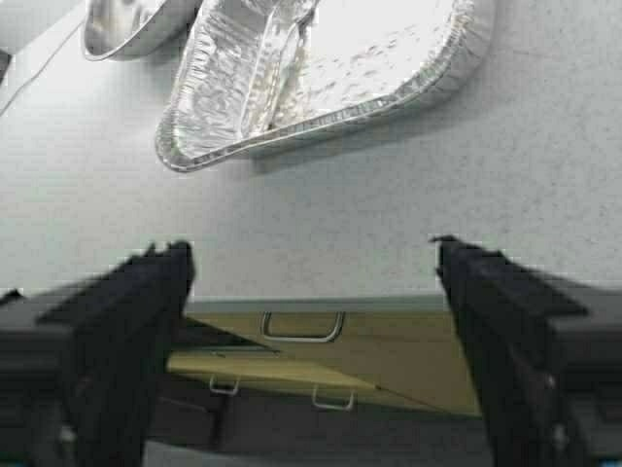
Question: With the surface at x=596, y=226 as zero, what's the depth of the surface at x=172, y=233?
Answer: It's 12.1 inches farther away.

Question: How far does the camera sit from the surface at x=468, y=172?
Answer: Looks like 15.7 inches.

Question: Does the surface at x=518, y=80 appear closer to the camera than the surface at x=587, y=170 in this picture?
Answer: No.

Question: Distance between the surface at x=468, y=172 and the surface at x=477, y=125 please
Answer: I get 1.4 inches.

